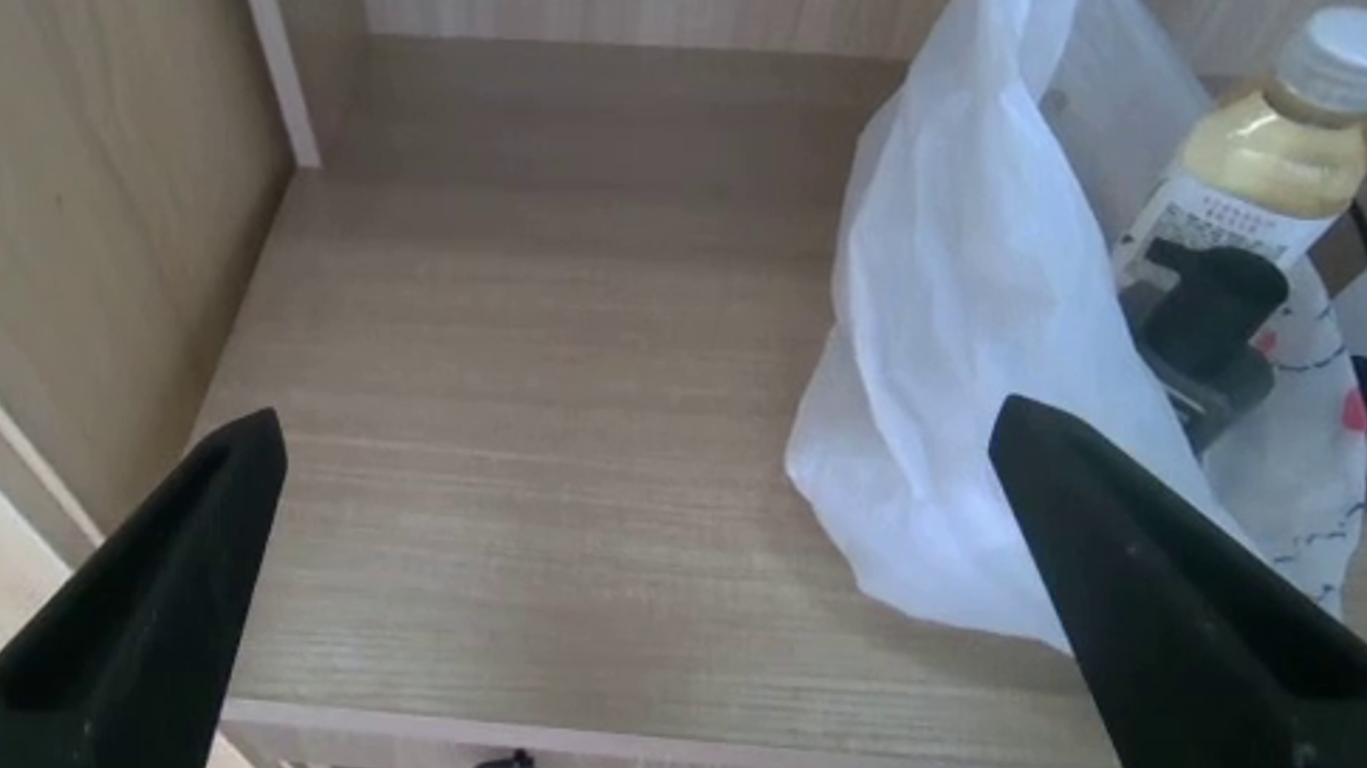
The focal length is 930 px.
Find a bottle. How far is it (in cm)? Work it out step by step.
Position in the image: (1266, 173)
Endpoints: (1212, 111), (1337, 217)
Apparent size = √((1337 - 1212)² + (217 - 111)²) = 164 px
Real size ≈ 6.1 cm
Distance from the camera = focal length × real size / apparent size = 930 × 6.1 / 164 = 34.6 cm
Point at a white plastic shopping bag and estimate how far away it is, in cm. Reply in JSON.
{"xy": [1015, 148], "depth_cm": 34.9}
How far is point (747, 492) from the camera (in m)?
0.431
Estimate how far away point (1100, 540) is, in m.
0.107
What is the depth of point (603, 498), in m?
0.427
